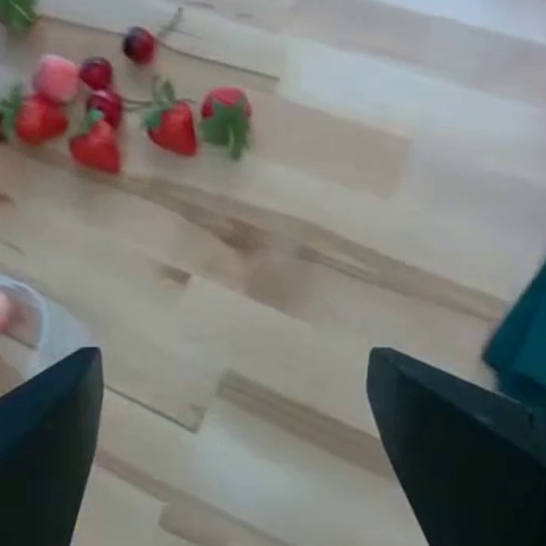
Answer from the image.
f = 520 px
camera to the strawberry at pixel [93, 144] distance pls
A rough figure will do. 13in
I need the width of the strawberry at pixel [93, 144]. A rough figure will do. 1in
